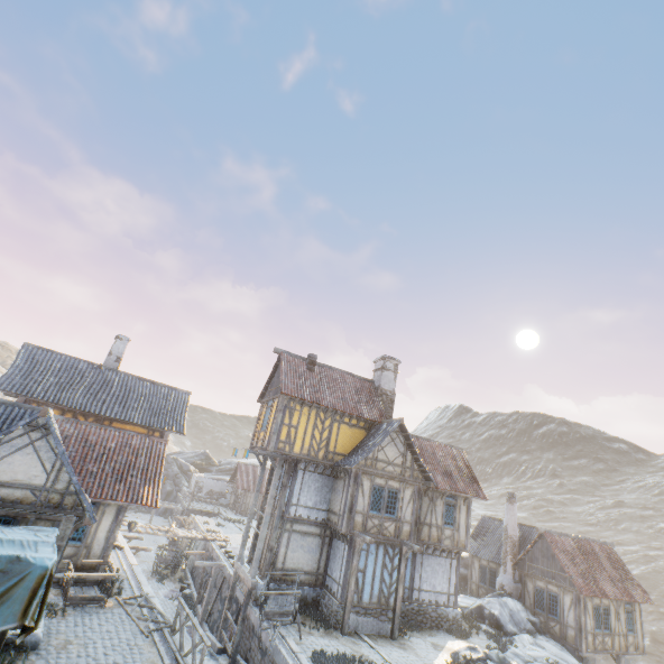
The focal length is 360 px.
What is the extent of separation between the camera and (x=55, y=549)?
9.03 m

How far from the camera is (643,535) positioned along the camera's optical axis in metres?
62.0

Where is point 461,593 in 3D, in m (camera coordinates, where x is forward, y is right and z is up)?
(28.14, 10.24, -21.05)

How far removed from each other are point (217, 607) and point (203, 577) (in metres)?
3.48

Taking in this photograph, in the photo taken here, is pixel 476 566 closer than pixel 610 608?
No

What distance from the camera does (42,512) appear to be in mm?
10896

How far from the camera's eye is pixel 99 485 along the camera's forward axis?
15779 mm

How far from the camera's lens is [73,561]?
14.1m

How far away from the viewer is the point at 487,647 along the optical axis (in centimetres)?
1751

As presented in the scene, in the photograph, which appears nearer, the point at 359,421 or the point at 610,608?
the point at 359,421

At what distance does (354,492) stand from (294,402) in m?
5.58

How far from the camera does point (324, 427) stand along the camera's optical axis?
20.0m

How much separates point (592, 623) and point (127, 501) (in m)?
27.4

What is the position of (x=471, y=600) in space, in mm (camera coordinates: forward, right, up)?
(25152, 9868, -19287)

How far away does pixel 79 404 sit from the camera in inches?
790

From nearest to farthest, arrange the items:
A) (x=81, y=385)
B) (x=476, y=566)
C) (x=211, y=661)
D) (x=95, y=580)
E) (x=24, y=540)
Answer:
(x=24, y=540) < (x=95, y=580) < (x=211, y=661) < (x=81, y=385) < (x=476, y=566)

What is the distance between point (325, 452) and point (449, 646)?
422 inches

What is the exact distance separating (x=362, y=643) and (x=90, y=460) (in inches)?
582

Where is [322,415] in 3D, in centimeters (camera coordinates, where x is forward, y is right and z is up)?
(2018, -58, -490)

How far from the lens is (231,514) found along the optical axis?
4298cm

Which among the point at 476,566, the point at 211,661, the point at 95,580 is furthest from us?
the point at 476,566

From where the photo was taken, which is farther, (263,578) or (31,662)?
(263,578)

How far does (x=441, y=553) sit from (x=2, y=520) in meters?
20.3
